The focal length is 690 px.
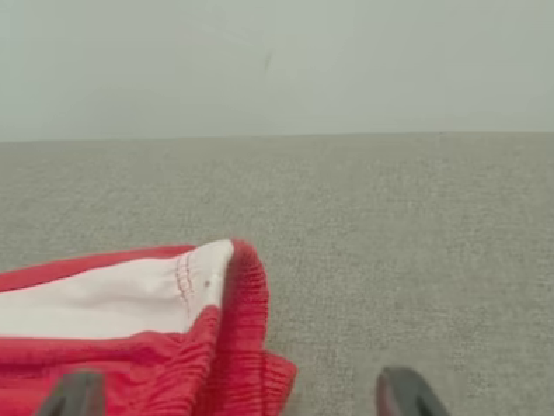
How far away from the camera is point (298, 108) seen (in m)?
0.533

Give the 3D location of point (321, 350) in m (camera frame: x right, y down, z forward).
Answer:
(0.014, 0.045, 0.213)

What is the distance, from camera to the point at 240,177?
32.8 centimetres

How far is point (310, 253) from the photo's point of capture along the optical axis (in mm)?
262

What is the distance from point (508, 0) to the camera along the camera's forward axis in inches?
18.66

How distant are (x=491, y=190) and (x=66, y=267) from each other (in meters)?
0.187

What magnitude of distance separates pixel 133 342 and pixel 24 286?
54 millimetres

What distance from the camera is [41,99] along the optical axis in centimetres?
56.4

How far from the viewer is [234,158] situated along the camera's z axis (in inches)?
13.84

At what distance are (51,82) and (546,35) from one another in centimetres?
36.5

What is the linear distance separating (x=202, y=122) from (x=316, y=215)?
0.282m

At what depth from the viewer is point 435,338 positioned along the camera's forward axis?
0.216 metres

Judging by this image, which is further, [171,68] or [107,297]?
[171,68]

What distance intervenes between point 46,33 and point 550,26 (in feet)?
1.179

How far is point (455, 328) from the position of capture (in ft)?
0.722

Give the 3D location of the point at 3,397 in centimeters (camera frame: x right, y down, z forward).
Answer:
(-6.8, 4.7, 16.5)

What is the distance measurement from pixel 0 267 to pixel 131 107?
30.3 cm

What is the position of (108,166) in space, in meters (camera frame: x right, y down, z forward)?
(-0.085, -0.020, 0.351)

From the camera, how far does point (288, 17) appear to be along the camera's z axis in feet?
1.647
